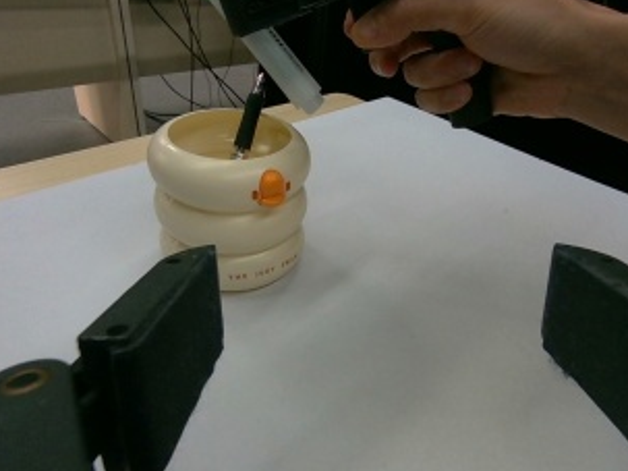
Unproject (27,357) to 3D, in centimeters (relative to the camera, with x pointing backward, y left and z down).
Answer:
(-26.2, 15.9, 6.8)

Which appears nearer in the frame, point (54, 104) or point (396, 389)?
point (396, 389)

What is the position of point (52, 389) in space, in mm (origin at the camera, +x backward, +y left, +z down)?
(-60, 34, 20)

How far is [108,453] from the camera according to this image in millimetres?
70

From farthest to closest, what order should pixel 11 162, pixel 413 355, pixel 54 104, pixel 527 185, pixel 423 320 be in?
pixel 54 104, pixel 11 162, pixel 527 185, pixel 423 320, pixel 413 355

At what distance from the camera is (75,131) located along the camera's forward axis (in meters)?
1.99

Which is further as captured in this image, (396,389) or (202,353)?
(396,389)

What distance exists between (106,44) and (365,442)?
177.4 centimetres

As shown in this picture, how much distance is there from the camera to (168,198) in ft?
0.94

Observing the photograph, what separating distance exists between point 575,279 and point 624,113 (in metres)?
0.18

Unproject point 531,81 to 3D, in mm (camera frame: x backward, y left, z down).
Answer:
(-221, -111, -78)

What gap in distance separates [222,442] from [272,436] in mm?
25

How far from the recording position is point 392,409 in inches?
9.76

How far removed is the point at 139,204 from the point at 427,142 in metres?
0.35

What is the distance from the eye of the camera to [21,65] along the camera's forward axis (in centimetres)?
148.1

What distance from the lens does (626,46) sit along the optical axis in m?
0.20

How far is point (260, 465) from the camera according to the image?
0.22 m

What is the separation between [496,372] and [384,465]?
3.92 inches

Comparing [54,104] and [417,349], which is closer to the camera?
[417,349]

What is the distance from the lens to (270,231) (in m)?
0.29

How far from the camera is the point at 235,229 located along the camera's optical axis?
0.914 feet

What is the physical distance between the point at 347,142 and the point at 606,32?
1.175 ft

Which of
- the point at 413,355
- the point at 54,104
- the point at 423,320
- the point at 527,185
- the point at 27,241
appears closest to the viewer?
the point at 413,355
